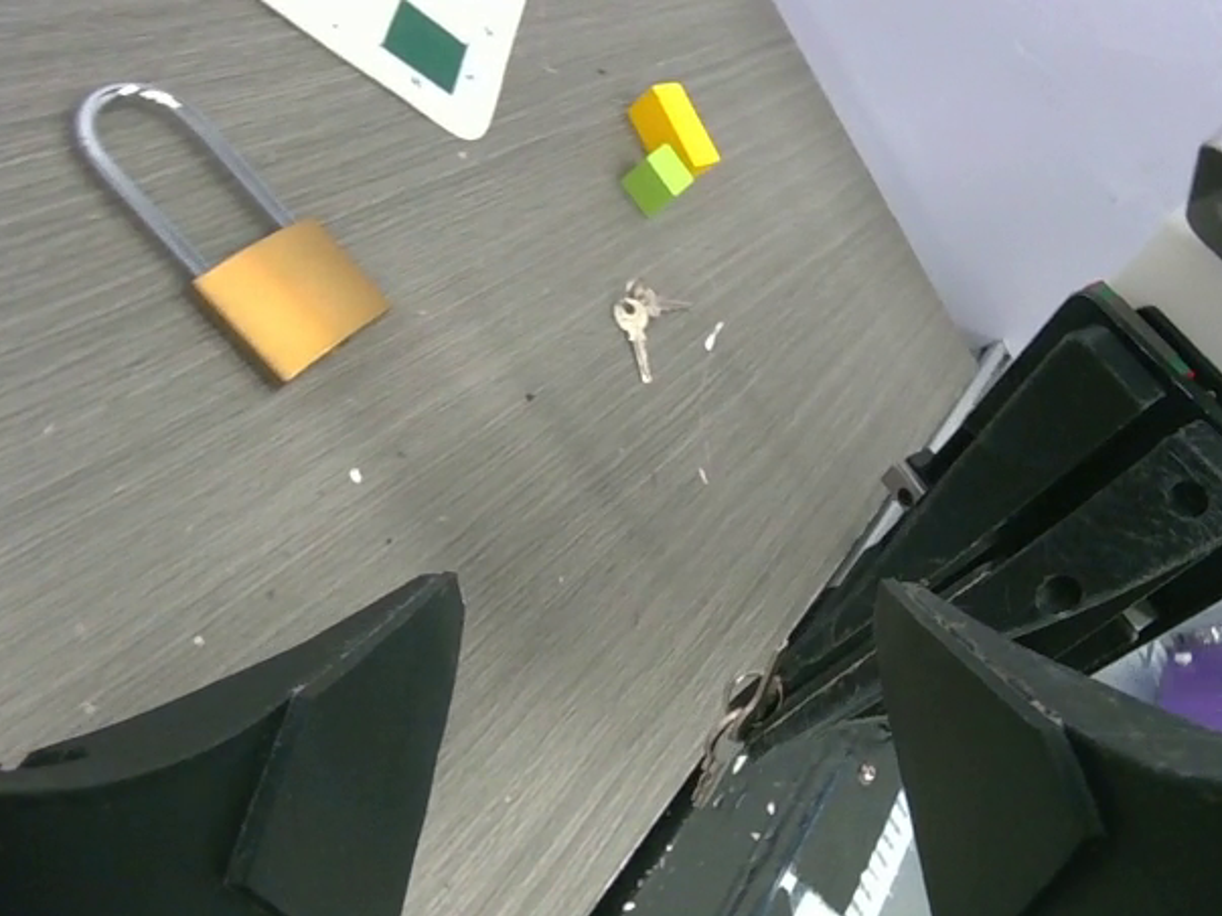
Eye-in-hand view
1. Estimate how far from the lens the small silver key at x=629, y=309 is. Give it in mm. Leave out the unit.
456
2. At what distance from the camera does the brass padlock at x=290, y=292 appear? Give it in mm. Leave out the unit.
315
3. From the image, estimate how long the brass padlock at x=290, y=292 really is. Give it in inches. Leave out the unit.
4.6
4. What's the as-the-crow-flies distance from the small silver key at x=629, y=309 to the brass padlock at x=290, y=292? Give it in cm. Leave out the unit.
18.3
